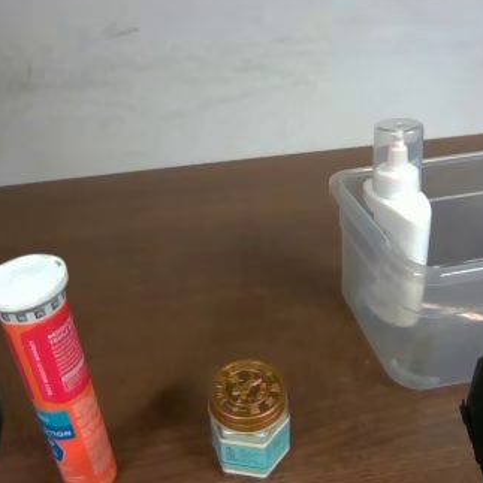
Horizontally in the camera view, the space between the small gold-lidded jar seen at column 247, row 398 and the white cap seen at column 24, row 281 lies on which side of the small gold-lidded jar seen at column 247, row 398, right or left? left
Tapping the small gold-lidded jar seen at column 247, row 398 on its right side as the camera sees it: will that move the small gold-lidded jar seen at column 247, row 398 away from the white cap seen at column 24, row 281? no
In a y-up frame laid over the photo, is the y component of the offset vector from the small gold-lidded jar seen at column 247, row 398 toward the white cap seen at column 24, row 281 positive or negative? positive
